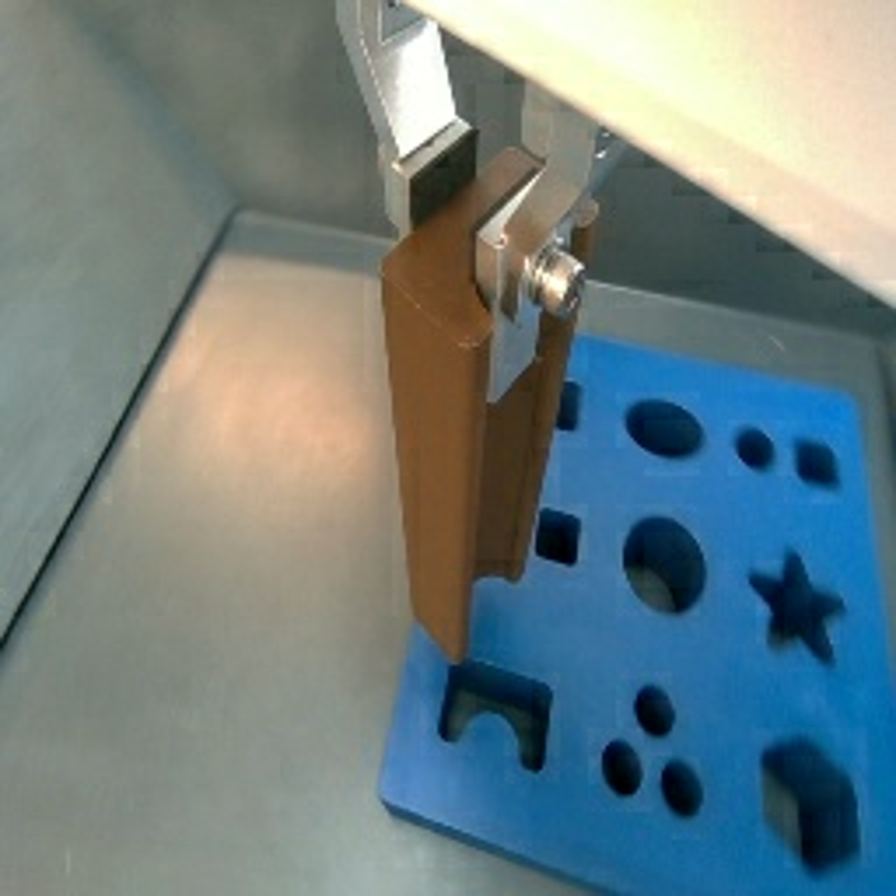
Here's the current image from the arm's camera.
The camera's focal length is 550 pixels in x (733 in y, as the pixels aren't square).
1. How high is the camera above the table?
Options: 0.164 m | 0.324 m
0.324 m
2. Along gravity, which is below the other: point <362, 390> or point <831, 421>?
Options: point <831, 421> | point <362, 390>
point <362, 390>
